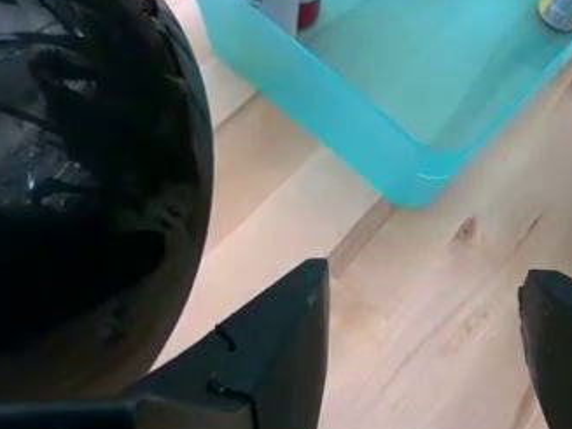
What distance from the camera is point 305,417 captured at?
0.087 meters

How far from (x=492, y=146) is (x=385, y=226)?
0.289 ft

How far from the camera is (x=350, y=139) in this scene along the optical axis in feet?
0.938

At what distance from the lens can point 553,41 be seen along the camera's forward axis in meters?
0.363

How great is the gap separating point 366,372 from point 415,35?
0.218m

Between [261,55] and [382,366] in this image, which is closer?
[382,366]

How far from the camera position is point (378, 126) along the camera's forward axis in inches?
10.11

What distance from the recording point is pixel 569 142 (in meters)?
0.324

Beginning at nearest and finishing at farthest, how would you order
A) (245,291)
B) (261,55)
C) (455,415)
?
(455,415), (245,291), (261,55)

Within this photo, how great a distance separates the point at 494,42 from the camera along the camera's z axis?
1.179 feet

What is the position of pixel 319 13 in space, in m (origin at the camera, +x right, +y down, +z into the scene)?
(0.021, -0.129, 0.358)

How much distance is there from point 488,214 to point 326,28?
0.157 metres

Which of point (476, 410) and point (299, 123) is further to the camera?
point (299, 123)

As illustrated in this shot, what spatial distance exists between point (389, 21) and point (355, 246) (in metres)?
0.165

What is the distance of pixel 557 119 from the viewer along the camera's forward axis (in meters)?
0.332

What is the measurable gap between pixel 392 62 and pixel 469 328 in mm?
172

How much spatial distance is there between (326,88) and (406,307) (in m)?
0.113

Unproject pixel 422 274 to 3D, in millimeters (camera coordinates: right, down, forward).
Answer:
(69, 30, 282)

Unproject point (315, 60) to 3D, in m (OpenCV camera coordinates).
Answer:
(0.014, -0.071, 0.260)

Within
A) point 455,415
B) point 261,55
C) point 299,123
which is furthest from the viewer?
point 299,123

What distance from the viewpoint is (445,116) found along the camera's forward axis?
329 mm

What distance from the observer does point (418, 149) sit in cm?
24.4

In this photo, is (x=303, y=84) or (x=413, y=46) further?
(x=413, y=46)
